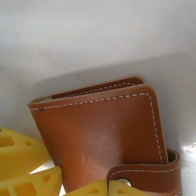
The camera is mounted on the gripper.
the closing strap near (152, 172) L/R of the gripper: right
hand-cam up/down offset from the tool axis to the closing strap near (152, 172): up by 0.01 m
